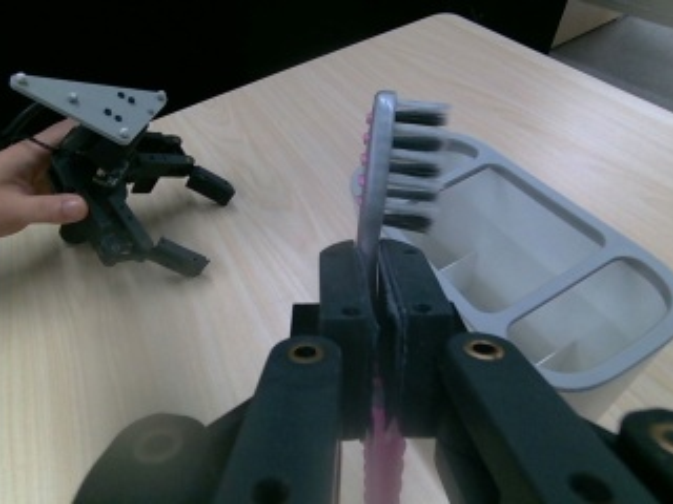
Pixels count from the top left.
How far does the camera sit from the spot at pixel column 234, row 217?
The estimated depth of the spot at pixel column 234, row 217 from the camera is 40.7 cm.
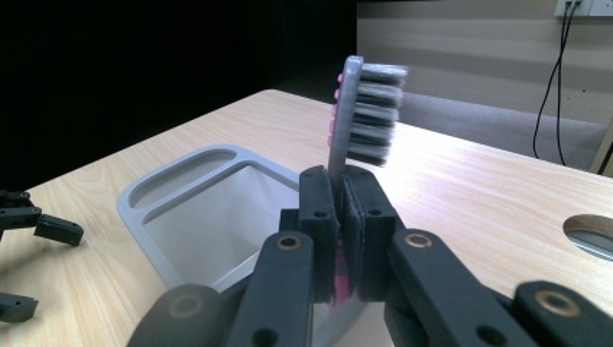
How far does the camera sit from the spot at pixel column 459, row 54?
The estimated depth of the spot at pixel column 459, row 54 from the camera is 131.6 cm.
